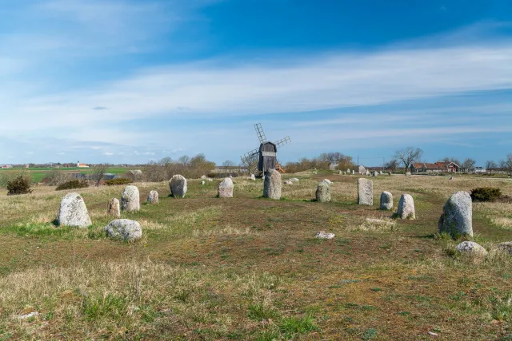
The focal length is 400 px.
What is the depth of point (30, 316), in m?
7.26
